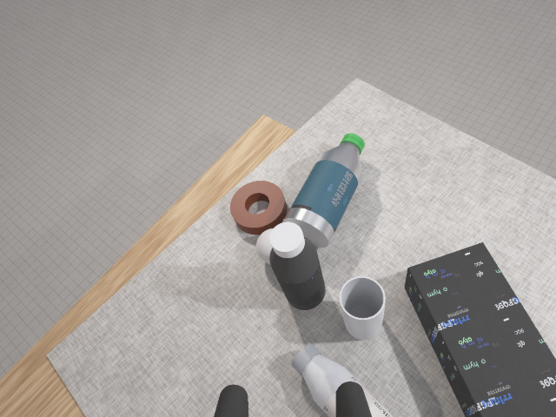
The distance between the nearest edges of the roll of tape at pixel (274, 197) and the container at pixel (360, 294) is 13.8 cm.
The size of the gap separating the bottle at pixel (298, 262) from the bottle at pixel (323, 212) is 3.1 cm.
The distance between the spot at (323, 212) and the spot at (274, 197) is 8.8 cm.
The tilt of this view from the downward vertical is 33 degrees.
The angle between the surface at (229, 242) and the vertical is 90 degrees.
